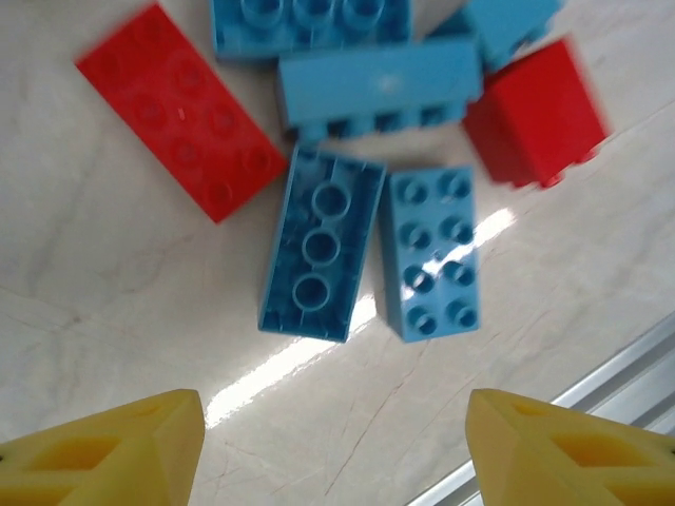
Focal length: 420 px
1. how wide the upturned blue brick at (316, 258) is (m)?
0.031 meters.
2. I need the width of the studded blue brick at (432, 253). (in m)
0.035 meters.
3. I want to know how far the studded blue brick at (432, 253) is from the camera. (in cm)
15.2 centimeters.
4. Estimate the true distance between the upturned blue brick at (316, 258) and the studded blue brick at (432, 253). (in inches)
1.7 inches.
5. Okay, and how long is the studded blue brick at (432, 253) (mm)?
62 millimeters.
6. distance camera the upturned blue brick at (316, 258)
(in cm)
14.3 centimeters.
